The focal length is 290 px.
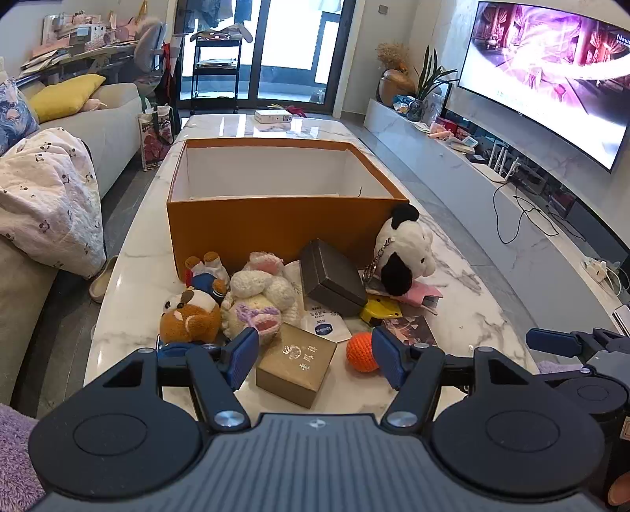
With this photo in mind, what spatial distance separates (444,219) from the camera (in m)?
1.479

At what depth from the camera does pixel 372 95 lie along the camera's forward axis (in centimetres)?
255.1

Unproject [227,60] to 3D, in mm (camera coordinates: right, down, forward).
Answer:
(-782, -1800, 2070)

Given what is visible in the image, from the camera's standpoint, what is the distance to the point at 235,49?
80.47 inches

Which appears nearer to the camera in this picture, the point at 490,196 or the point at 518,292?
the point at 518,292

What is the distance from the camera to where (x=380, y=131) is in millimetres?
2353

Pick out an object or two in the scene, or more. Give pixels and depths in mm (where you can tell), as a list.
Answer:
- TV [552,71]
- small white box [273,115]: 899 mm
- black-and-white plush dog [405,248]: 352 mm
- blanket [51,204]
- dark grey box [334,278]
- orange knitted ball [360,350]: 297 mm

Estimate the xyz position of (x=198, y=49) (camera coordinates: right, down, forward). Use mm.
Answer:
(-1044, -1896, 1952)

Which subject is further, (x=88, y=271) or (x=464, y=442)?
(x=88, y=271)

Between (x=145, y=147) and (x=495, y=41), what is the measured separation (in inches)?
81.07

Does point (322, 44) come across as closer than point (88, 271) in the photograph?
No

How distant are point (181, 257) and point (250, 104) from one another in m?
2.729

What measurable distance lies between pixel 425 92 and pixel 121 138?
6.627 ft

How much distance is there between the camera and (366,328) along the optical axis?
0.347 meters

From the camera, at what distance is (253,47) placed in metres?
2.175

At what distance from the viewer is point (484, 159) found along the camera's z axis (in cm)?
142.8

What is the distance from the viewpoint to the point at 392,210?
0.382 metres

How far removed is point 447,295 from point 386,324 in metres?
0.136
